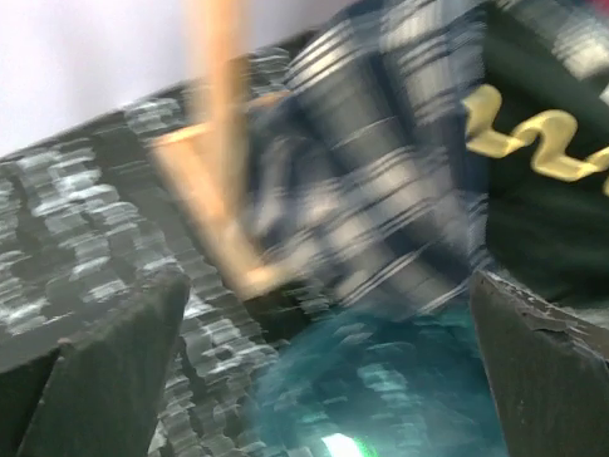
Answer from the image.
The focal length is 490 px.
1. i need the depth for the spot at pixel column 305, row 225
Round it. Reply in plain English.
The distance from the camera to the spot at pixel column 305, row 225 is 14 inches.
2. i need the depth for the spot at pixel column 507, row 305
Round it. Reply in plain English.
The distance from the camera to the spot at pixel column 507, row 305 is 5 inches.
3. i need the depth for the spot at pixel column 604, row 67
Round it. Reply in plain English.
The distance from the camera to the spot at pixel column 604, row 67 is 11 inches.
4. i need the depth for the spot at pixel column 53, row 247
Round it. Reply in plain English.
The distance from the camera to the spot at pixel column 53, row 247 is 24 inches.
